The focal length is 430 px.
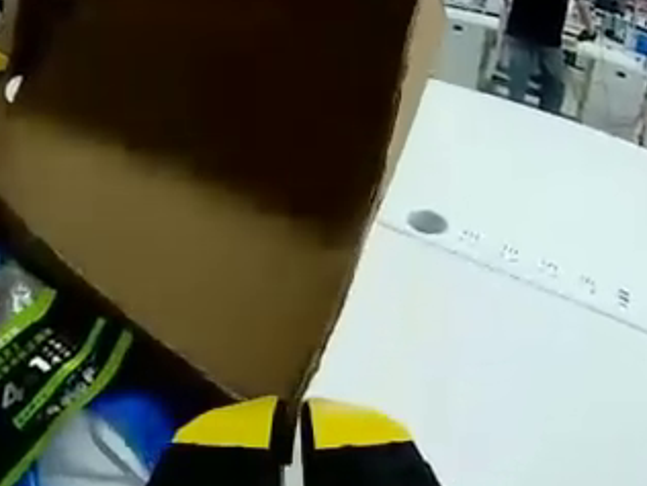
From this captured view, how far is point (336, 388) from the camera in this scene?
25.7cm

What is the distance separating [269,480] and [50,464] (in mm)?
141

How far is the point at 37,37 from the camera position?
23.8 centimetres

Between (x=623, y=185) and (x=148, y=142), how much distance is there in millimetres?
643

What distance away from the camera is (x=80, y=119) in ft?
0.716

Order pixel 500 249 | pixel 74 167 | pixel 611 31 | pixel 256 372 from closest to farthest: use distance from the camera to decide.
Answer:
pixel 256 372 → pixel 74 167 → pixel 500 249 → pixel 611 31

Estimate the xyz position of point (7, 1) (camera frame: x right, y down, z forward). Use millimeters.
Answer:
(-230, -174, 215)

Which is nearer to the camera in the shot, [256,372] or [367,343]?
[256,372]

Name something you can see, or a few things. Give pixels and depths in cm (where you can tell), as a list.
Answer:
- tabletop (617, 382): 25.7 cm
- round cable port (426, 222)

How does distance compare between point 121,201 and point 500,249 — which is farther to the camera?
point 500,249

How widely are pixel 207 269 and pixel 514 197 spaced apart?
1.371ft

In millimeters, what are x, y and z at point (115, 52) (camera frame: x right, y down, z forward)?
(-118, -108, 208)

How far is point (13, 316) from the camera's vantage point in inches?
7.85

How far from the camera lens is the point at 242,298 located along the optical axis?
159 millimetres

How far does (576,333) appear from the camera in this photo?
0.985 ft

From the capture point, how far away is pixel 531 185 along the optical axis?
0.505 metres

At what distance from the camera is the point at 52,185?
219 millimetres

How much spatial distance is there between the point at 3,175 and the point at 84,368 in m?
0.174
